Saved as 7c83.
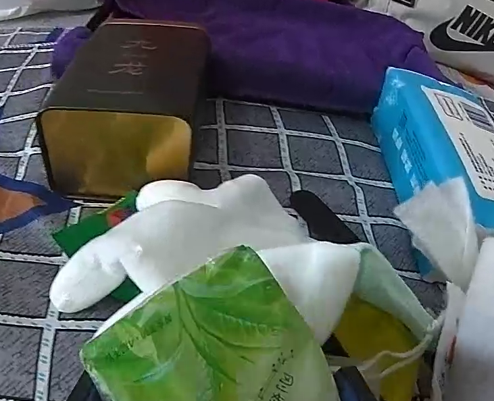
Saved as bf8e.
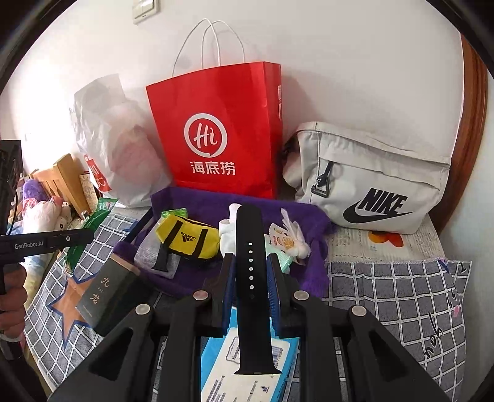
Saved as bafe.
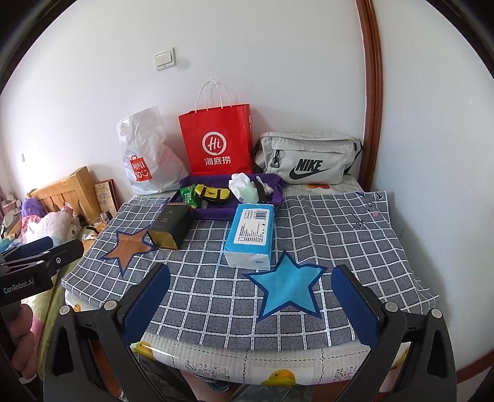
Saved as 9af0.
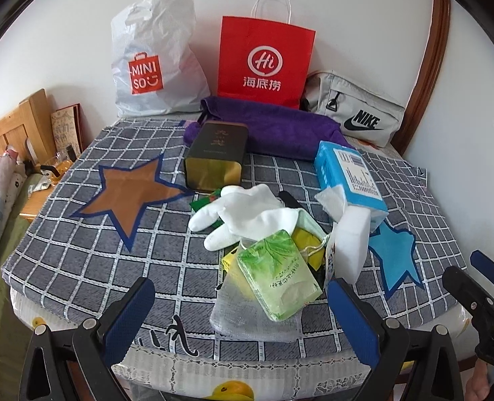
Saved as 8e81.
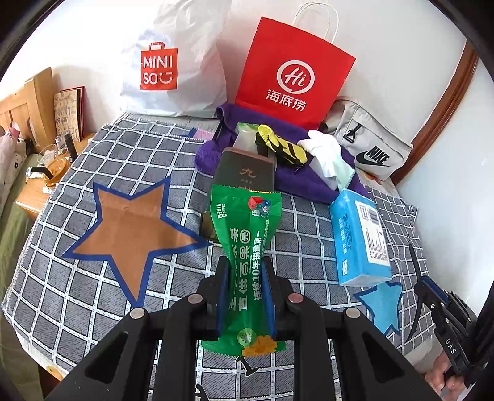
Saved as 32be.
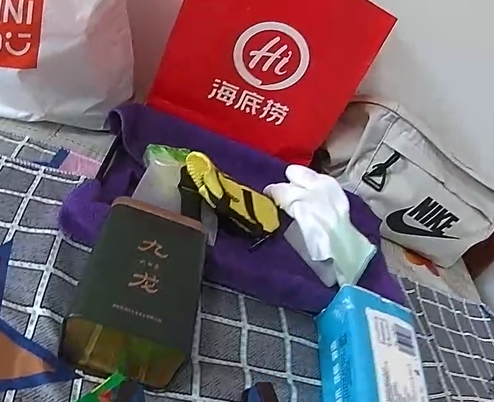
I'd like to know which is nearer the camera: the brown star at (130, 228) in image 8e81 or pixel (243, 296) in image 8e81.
Pixel (243, 296) in image 8e81
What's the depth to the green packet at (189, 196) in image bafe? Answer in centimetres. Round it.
58 centimeters
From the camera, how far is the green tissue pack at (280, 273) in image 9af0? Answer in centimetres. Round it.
17 centimeters
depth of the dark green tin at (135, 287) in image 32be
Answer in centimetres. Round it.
24 centimeters
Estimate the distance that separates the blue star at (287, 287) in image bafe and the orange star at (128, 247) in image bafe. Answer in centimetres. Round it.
43 centimeters
